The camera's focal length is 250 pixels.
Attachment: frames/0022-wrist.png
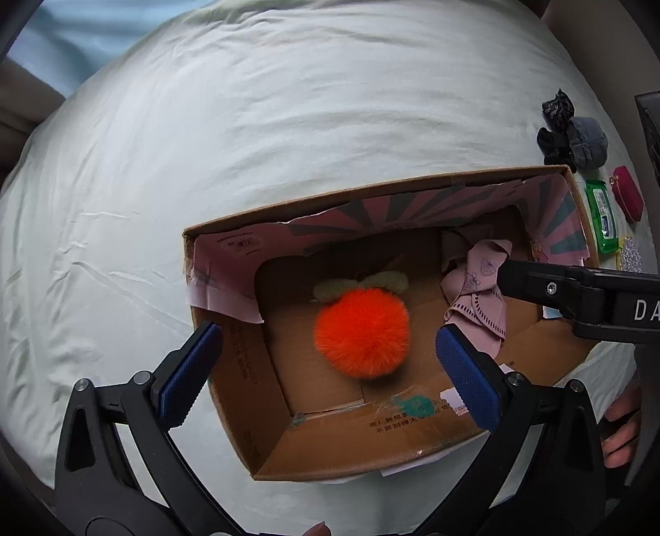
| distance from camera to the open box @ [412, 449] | 115 mm. |
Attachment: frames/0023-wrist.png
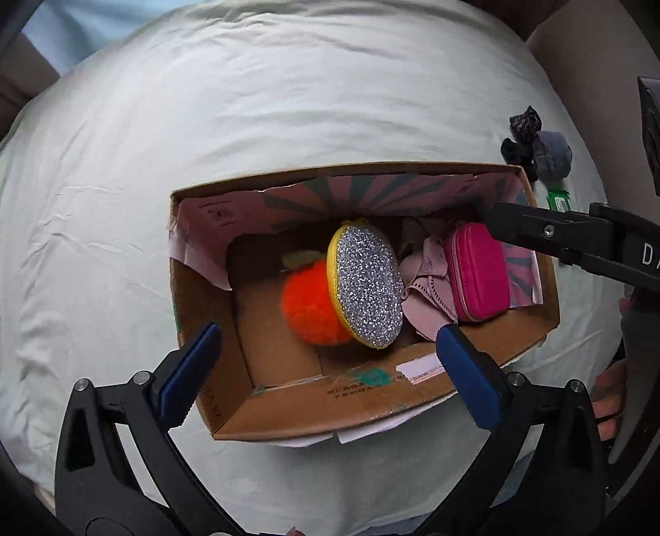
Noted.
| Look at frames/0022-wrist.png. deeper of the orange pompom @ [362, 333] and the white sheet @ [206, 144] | The white sheet. |
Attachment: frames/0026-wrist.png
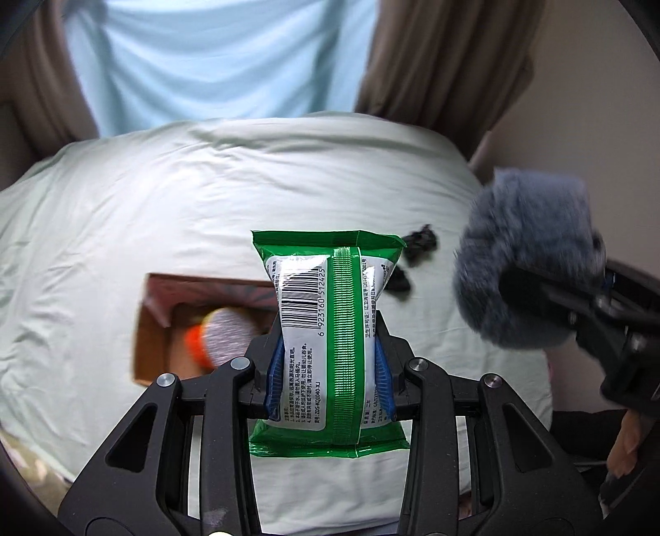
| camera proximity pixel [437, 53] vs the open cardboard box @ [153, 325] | The open cardboard box @ [153, 325]. |
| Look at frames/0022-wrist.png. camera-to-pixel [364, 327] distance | 160 mm. |
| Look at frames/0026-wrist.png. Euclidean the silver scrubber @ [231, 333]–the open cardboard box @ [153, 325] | 129 mm. |
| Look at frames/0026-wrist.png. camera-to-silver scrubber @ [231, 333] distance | 342 mm. |
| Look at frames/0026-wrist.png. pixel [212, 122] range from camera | 620 mm. |
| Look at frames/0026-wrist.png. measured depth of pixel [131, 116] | 684 mm. |
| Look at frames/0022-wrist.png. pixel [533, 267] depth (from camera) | 84 mm. |
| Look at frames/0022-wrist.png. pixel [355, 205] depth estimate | 151 mm. |
